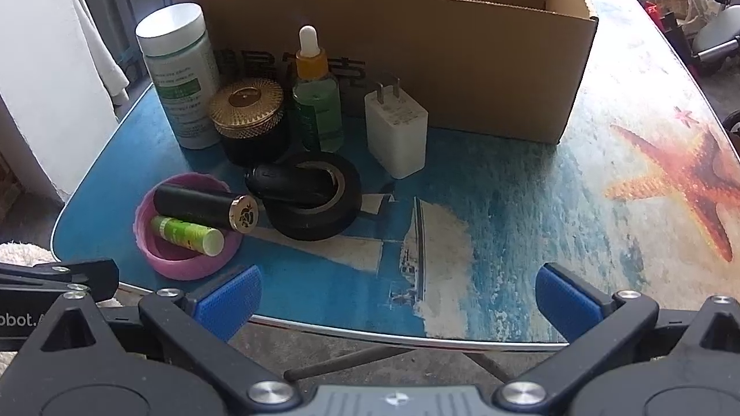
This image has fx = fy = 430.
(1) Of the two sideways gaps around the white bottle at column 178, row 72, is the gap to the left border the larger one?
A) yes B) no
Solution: B) no
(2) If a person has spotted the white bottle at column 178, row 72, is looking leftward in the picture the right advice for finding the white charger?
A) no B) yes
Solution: A) no
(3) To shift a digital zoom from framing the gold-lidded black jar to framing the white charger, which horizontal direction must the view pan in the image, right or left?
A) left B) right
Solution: B) right
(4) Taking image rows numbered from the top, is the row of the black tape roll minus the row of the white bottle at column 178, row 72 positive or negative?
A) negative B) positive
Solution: B) positive
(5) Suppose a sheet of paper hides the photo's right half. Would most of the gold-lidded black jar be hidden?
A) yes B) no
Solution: B) no
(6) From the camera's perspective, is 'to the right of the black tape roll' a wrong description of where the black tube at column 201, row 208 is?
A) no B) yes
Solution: B) yes
